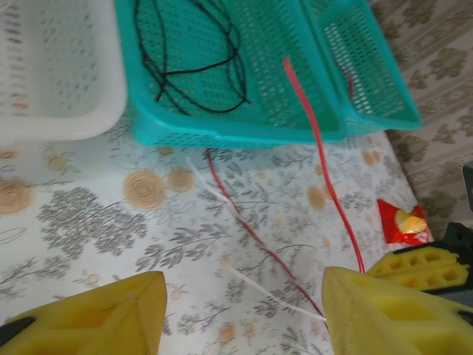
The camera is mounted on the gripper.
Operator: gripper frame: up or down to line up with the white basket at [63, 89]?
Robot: up
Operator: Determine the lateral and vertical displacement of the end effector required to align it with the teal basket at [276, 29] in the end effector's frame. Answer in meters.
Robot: right: 0.052 meters, up: 0.085 meters
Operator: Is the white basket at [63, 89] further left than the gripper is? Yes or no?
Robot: yes
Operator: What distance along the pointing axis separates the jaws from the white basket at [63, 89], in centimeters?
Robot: approx. 17.0 centimeters
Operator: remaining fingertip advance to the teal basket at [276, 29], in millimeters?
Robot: approx. 399 millimeters
